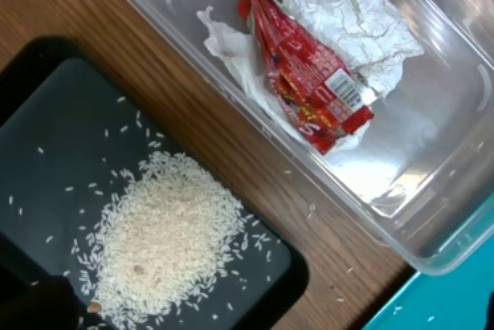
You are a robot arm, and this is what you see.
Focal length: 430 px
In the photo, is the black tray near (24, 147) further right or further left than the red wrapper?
left
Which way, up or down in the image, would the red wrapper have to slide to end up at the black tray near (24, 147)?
down
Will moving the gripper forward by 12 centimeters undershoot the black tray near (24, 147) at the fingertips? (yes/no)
Yes.
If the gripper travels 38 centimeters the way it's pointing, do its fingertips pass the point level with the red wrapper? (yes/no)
Yes.
